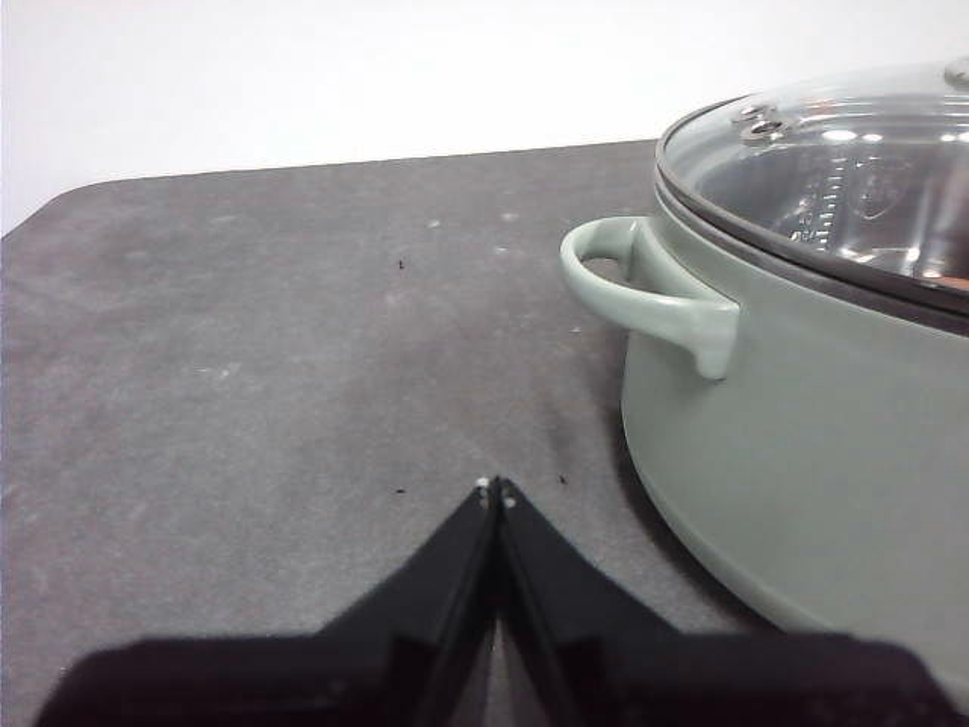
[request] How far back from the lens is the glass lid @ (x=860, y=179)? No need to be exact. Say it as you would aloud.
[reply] Thirty-two centimetres
